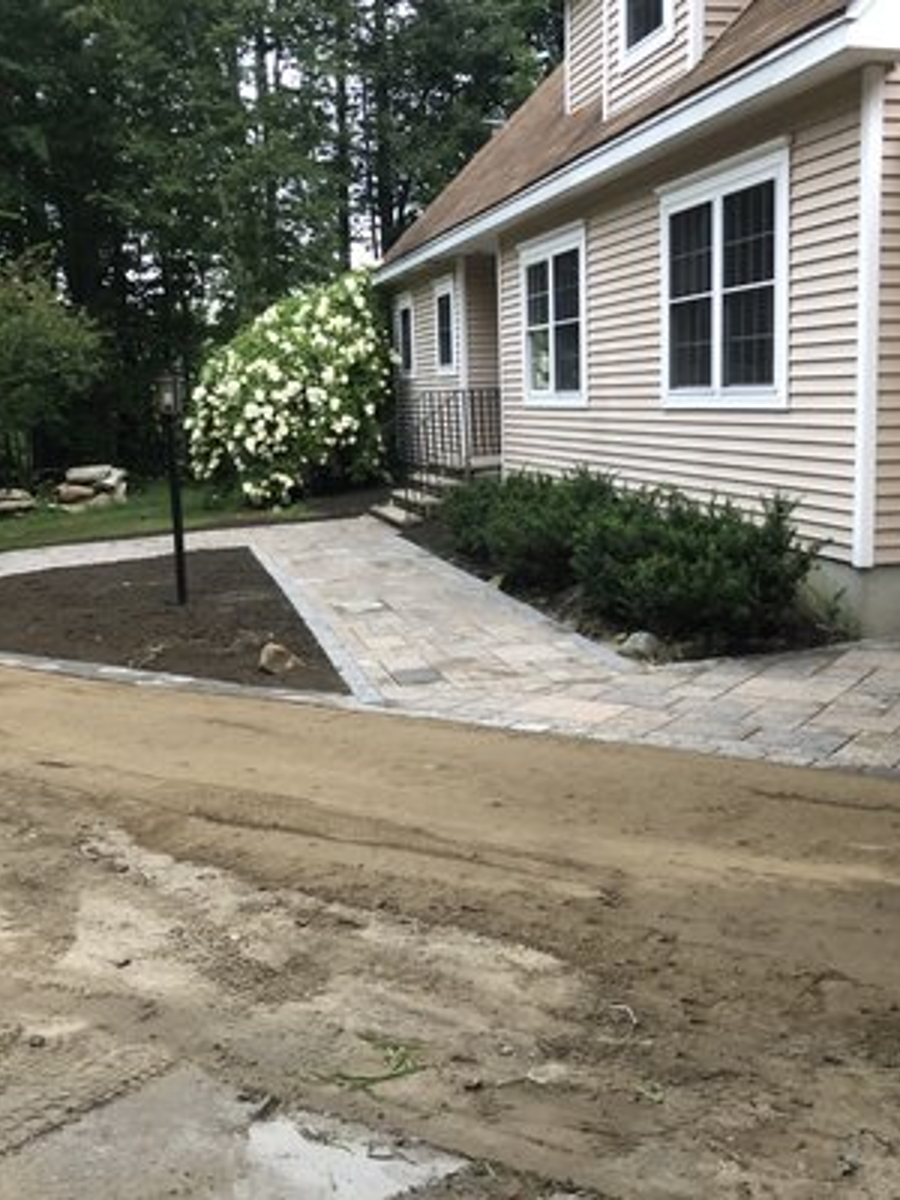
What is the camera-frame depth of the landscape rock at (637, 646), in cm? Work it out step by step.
Edges: (619, 640), (663, 652)
Real size parallel to the image plane ≈ 27.8 cm
Size in pixels = sqrt((663 - 619)^2 + (652 - 640)^2) = 46 px
Focal length ≈ 1260 px
Distance from the camera = focal length * real size / size in pixels = 1260 * 27.8 / 46 = 761.5 cm
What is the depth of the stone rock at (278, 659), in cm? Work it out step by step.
Edges: (257, 662), (304, 662)
Real size parallel to the image plane ≈ 28.9 cm
Size in pixels = 304 - 257 = 47 px
Distance from the camera = focal length * real size / size in pixels = 1260 * 28.9 / 47 = 774.8 cm
